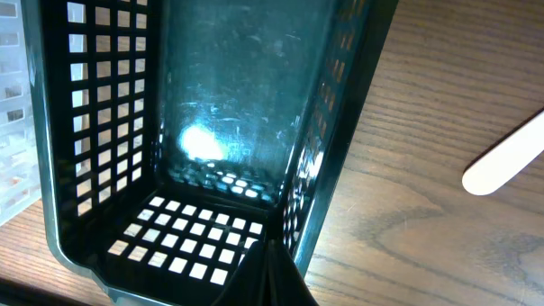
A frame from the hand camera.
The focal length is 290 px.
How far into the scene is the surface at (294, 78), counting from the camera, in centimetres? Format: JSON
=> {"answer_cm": 18.4}
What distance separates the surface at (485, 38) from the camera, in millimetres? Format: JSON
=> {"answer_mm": 165}
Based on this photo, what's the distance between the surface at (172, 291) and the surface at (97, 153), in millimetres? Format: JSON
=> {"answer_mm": 83}
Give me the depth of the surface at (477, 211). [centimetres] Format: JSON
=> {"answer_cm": 20.1}
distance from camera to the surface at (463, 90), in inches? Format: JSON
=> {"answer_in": 6.9}
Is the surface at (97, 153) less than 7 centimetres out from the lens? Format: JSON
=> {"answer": false}
